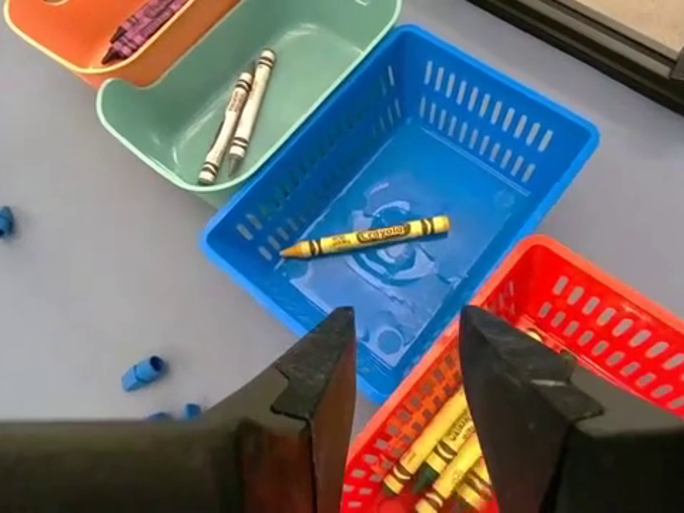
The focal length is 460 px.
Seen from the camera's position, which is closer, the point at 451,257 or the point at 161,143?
the point at 451,257

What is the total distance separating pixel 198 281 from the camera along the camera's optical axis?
26.4 cm

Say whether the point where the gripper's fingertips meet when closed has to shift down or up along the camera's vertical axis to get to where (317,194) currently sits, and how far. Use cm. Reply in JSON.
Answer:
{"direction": "up", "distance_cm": 5.1}

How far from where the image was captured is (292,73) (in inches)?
11.85

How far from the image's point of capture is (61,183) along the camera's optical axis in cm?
30.2

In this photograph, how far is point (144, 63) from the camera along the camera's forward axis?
25.4 cm

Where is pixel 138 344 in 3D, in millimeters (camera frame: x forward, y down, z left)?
(257, 48, 110)

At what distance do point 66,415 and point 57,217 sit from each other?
0.120 m

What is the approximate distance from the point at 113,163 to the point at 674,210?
33.0cm

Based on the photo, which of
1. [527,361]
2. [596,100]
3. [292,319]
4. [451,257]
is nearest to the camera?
[527,361]

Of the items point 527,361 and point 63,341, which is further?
point 63,341

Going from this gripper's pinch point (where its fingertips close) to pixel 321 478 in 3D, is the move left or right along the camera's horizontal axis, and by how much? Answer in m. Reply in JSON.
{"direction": "left", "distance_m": 0.019}

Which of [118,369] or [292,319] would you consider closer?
[292,319]

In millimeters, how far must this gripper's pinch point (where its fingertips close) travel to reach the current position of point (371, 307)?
134

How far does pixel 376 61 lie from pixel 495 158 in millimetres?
83

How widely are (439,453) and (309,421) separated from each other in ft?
0.541

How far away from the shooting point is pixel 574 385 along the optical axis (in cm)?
6.6

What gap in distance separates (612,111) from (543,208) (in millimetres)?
120

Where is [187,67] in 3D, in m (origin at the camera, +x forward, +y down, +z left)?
(0.276, -0.111, 0.091)

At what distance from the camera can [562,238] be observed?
242mm

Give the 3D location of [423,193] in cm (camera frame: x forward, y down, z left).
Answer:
(26.0, -3.6, -4.6)

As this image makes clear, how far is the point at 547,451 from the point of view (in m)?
0.063

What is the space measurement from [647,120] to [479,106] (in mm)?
107

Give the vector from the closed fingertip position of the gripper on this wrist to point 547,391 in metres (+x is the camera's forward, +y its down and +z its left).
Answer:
(-0.044, 0.001, -0.014)

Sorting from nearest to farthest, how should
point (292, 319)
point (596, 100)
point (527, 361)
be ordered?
point (527, 361)
point (292, 319)
point (596, 100)

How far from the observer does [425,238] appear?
0.251 meters

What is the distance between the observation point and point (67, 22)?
30.5cm
